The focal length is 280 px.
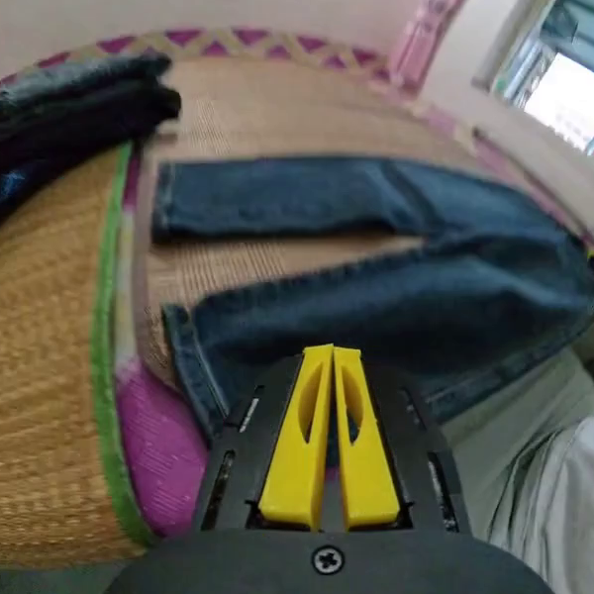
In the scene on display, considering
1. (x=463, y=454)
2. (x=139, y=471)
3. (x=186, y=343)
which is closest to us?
(x=139, y=471)

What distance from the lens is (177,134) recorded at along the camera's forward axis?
0.431 m

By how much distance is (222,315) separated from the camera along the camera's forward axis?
0.732 feet

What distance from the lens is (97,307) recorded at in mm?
198

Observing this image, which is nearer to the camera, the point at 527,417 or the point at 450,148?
the point at 527,417

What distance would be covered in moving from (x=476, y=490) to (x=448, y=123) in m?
1.531

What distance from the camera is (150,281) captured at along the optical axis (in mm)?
235

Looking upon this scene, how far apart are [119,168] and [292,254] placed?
0.912 feet

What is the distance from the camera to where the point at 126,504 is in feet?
0.390

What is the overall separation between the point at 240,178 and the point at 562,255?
25.66 inches

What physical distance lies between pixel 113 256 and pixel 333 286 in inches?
8.32

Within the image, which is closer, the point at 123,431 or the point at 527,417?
the point at 123,431

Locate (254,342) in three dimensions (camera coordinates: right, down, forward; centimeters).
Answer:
(-3.2, 3.3, 21.0)

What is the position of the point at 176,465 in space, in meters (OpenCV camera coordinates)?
(-0.083, 0.105, 0.152)

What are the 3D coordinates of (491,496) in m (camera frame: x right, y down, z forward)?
(0.278, 0.281, 0.266)

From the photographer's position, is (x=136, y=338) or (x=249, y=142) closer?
(x=136, y=338)

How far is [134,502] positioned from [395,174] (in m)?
0.529

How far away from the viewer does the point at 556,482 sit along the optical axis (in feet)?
0.726

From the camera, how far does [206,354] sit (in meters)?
0.197

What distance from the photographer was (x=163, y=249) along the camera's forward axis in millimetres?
259

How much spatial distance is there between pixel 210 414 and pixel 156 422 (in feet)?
0.137

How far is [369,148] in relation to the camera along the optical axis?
0.523m

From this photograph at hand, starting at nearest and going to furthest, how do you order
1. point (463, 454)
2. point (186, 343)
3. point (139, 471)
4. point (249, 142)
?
point (139, 471) → point (186, 343) → point (463, 454) → point (249, 142)
